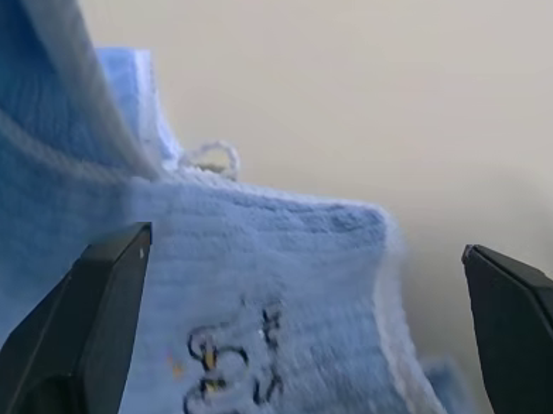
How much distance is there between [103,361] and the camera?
9.2 centimetres

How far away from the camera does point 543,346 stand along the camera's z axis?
9.1 centimetres

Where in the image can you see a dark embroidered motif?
[234,361]

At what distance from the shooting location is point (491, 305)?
0.368 ft

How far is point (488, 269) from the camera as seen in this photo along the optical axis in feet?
0.375

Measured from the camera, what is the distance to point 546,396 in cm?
8.9

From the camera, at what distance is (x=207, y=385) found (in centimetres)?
20.6

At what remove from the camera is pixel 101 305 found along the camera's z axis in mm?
92

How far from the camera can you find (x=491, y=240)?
0.917 ft
